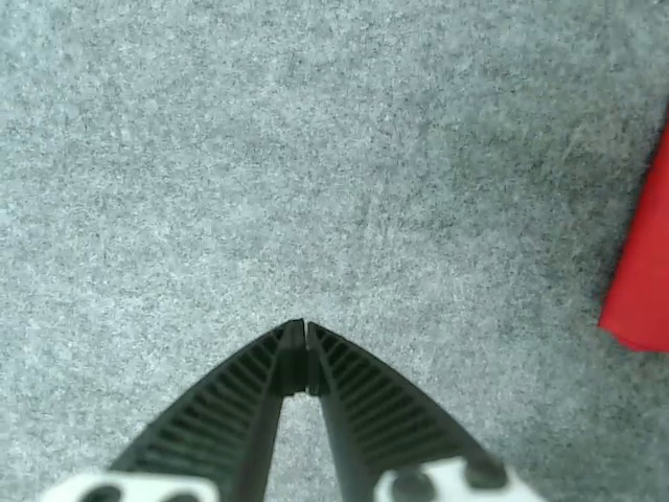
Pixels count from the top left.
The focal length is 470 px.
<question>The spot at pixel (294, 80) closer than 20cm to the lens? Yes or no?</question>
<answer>No</answer>
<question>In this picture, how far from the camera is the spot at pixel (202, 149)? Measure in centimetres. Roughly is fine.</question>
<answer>Approximately 25cm.</answer>
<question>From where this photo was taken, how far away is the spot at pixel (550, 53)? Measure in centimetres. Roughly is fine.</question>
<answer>Approximately 23cm.</answer>
